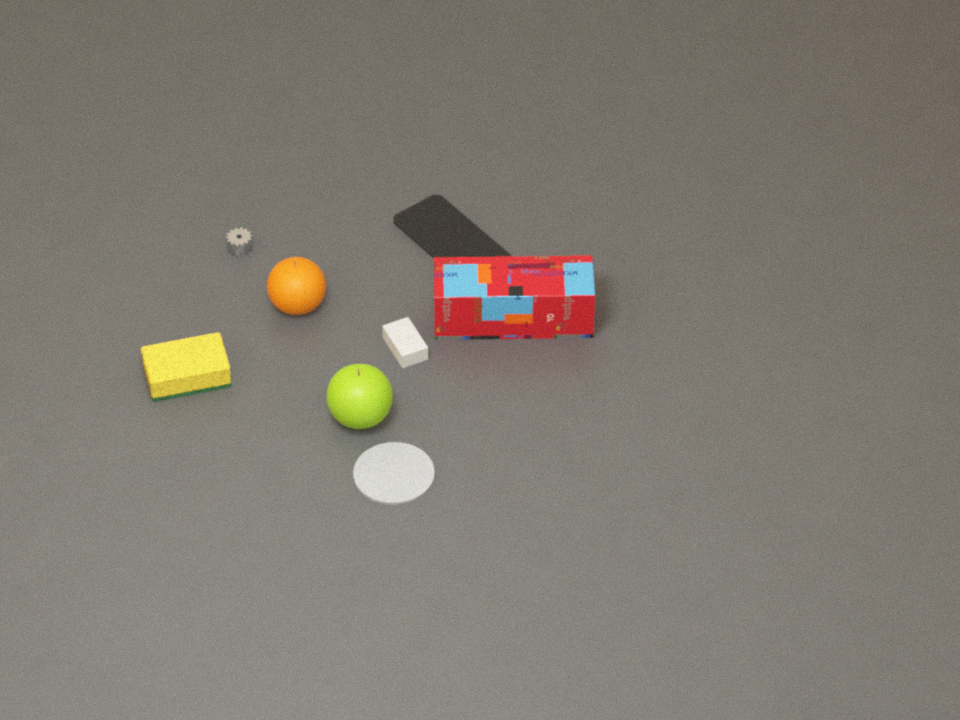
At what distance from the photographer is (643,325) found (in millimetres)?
3430

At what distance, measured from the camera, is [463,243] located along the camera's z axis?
3.52 meters

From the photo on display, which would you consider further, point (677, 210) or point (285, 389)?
point (677, 210)

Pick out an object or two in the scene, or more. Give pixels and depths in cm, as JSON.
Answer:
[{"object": "sponge", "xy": [186, 367], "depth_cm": 332.7}, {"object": "phone", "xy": [445, 230], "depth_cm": 353.6}]

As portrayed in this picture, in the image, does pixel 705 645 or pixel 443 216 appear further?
pixel 443 216

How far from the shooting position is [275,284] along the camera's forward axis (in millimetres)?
3402

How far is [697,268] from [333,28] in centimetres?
67.5

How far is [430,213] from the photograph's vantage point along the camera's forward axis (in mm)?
3558

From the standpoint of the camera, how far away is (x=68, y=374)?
132.60 inches

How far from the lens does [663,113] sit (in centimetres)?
370.9

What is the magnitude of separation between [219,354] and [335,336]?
0.16 meters

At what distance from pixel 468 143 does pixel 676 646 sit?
875 mm

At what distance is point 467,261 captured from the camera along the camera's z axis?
133.91 inches

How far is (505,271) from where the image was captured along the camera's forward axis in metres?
3.39

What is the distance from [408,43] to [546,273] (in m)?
0.57

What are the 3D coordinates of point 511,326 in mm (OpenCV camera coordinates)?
(39, -41, 3396)

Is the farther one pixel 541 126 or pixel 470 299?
pixel 541 126

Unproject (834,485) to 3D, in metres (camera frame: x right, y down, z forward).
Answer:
(0.416, 0.147, 3.247)
